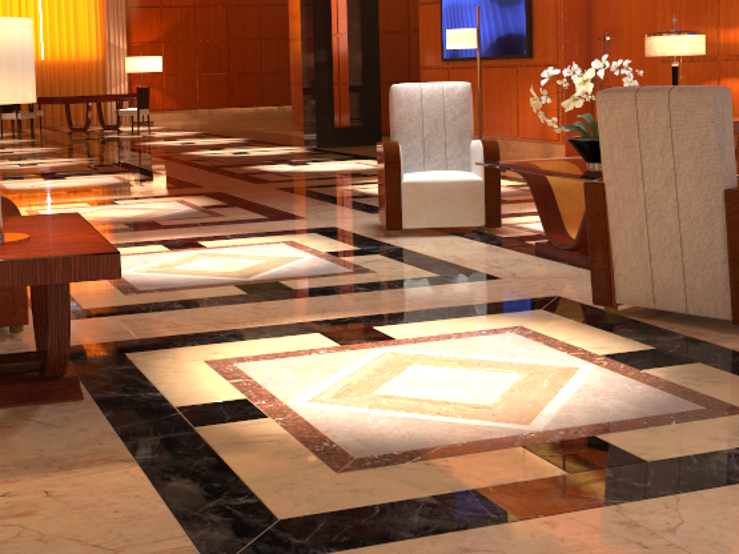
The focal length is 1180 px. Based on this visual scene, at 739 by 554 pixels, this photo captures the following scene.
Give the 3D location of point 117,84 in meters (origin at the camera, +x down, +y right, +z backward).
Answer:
(-4.34, -5.70, -26.16)

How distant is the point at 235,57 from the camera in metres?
27.3

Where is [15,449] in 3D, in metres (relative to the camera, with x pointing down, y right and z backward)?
(0.50, -1.03, -3.42)

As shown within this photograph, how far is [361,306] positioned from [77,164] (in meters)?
9.81

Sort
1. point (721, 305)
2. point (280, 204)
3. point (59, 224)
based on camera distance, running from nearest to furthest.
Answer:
point (59, 224) < point (721, 305) < point (280, 204)

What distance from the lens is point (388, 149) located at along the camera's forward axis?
7487 millimetres

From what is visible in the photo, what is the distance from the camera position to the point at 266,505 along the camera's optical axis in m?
2.99

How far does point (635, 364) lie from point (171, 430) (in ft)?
5.58

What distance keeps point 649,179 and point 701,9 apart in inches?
223

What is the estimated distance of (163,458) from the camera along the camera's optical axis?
10.9ft

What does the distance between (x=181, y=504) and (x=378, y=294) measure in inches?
108

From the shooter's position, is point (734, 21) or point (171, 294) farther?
point (734, 21)

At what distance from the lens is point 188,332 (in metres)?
4.91

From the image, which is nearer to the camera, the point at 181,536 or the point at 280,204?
the point at 181,536

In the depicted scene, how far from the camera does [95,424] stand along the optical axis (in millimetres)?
3657

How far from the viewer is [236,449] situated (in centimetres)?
341

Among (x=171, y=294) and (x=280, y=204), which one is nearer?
(x=171, y=294)

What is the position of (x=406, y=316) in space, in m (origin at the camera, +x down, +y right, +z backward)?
(0.17, 0.16, -5.17)

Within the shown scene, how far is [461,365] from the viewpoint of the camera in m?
4.32

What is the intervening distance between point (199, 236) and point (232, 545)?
203 inches

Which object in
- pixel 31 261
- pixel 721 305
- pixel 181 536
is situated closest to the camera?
pixel 181 536

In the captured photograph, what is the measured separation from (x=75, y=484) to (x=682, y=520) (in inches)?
59.7

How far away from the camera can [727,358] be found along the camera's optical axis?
4.37 metres
